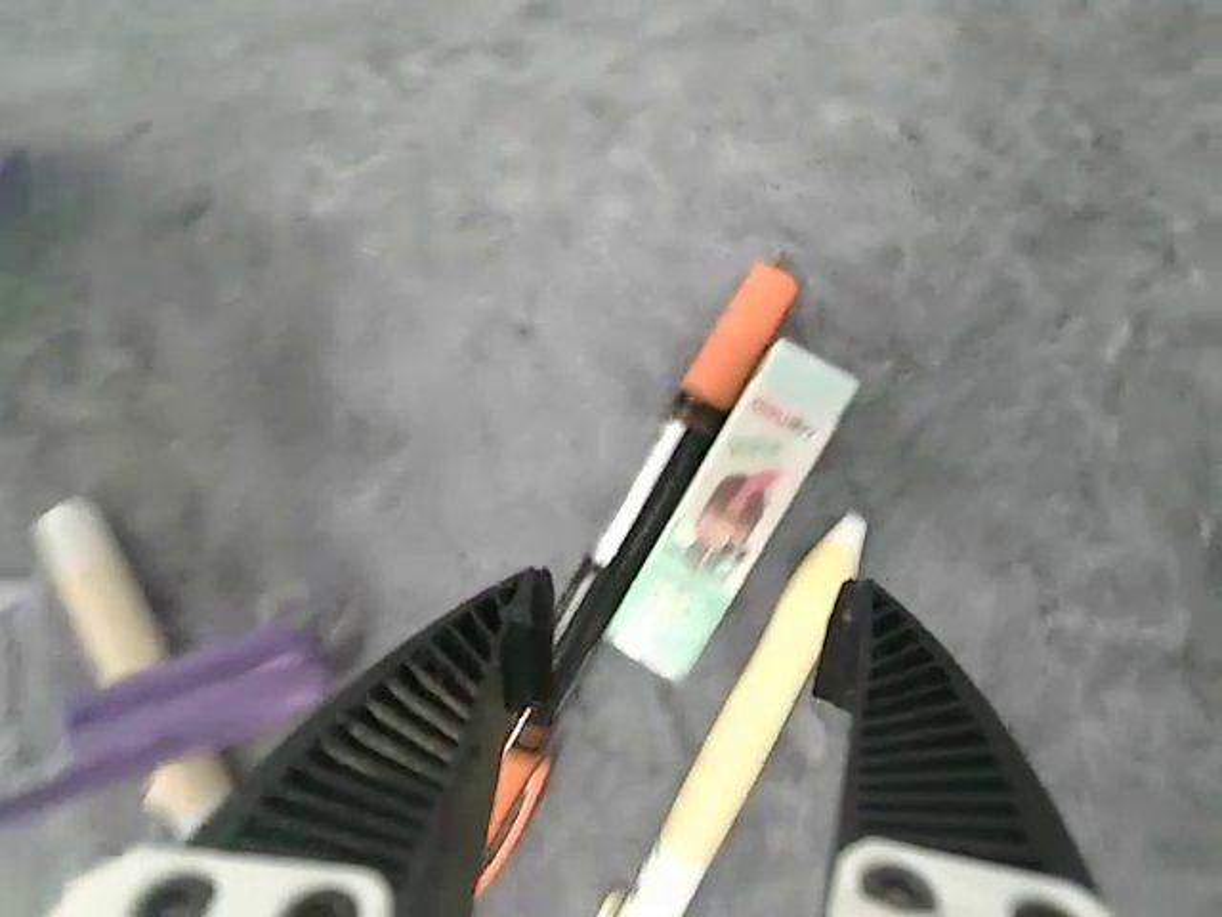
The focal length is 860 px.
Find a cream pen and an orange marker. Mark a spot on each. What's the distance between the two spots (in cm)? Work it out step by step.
Cream pen: at (757, 717), depth ≈ 15.6 cm
Orange marker: at (659, 470), depth ≈ 15.8 cm
Offset across the image ≈ 4.8 cm
Depth offset = 15.8 − 15.6 = 0.2 cm
Total distance = √(offset across the image² + depth offset²) = √(4.8² + 0.2²) = 4.8 cm
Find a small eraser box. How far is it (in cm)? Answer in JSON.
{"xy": [734, 507], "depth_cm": 15.0}
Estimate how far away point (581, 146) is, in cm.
17.1
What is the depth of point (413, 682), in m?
0.106
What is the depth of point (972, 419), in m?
0.156
